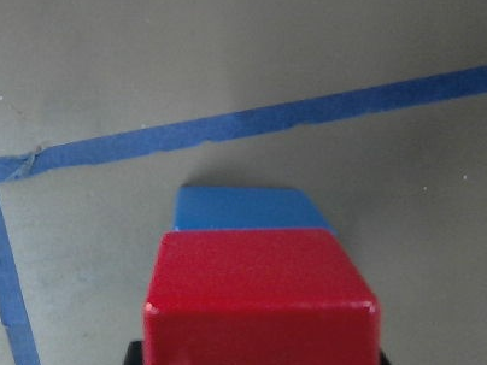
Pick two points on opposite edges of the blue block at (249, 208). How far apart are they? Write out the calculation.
True span ≈ 4.9 cm
Edges: (175, 208), (317, 209)
Span in pixels = √((317 - 175)² + (209 - 208)²) = 142 px
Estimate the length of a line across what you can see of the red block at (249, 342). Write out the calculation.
True span ≈ 5.2 cm
Edges: (144, 342), (377, 342)
Span in pixels = 377 - 144 = 233 px
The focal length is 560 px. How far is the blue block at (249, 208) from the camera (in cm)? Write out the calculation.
Depth = focal length · true span / span in pixels = 560 · 4.9 / 142 = 19.3 cm
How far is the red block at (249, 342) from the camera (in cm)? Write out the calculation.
Depth = focal length · true span / span in pixels = 560 · 5.2 / 233 = 12.5 cm
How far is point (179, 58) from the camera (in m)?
0.204
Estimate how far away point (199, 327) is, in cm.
12.3
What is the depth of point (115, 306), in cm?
22.4
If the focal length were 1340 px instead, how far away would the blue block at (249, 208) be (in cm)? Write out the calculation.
Depth = focal length · true span / span in pixels = 1340 · 4.9 / 142 = 46.2 cm
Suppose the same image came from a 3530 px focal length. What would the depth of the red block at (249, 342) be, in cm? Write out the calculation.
Depth = focal length · true span / span in pixels = 3530 · 5.2 / 233 = 78.8 cm
